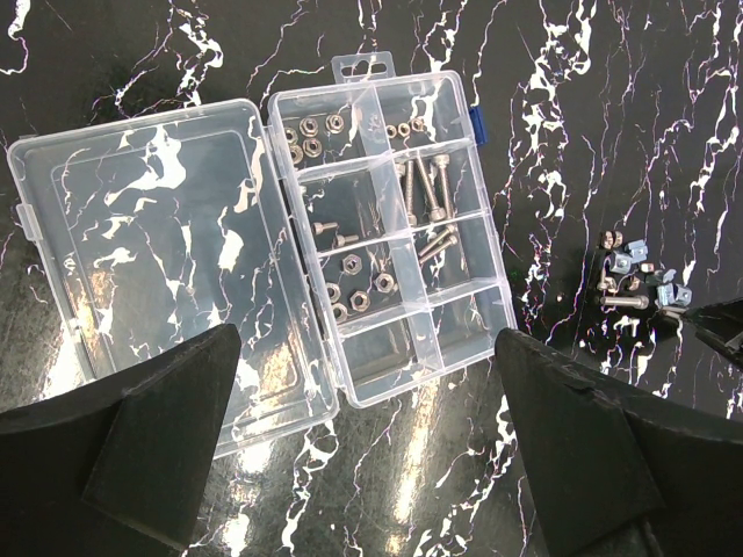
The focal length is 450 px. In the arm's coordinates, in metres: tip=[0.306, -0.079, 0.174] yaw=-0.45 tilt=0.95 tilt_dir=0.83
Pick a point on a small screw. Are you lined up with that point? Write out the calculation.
Small screw: at (329, 225)
Going straight down, the gripper lands at: (276, 315)
Error right in the picture ≈ 0.033 m
Error up in the picture ≈ 0.062 m
Picture right, in the arm's axes = (cos(yaw), sin(yaw)) = (cos(-0.45), sin(-0.45)) = (0.900, -0.435)
Picture up, in the arm's axes = (-sin(yaw), cos(yaw)) = (0.435, 0.900)
Move = error right * picture right + error up * picture up = 0.033 * (0.900, -0.435) + 0.062 * (0.435, 0.900) = (0.057, 0.041) m
New position = tip + move = (0.306, -0.079) + (0.057, 0.041) = (0.363, -0.038) m
Distance to move = sqrt(0.057^2 + 0.041^2) = 0.070 m
Lined up (within 0.02 m)? 0.070 >= 0.02, so no
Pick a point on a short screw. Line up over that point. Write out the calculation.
Short screw: at (453, 240)
Going straight down, the gripper lands at: (276, 315)
Error right in the picture ≈ 0.131 m
Error up in the picture ≈ 0.057 m
Picture right, in the arm's axes = (cos(yaw), sin(yaw)) = (cos(-0.45), sin(-0.45)) = (0.900, -0.435)
Picture up, in the arm's axes = (-sin(yaw), cos(yaw)) = (0.435, 0.900)
Move = error right * picture right + error up * picture up = 0.131 * (0.900, -0.435) + 0.057 * (0.435, 0.900) = (0.143, -0.006) m
New position = tip + move = (0.306, -0.079) + (0.143, -0.006) = (0.449, -0.085) m
Distance to move = sqrt(0.143^2 + (-0.006)^2) = 0.143 m
Lined up to begin with (within 0.02 m)? 0.143 >= 0.02, so no
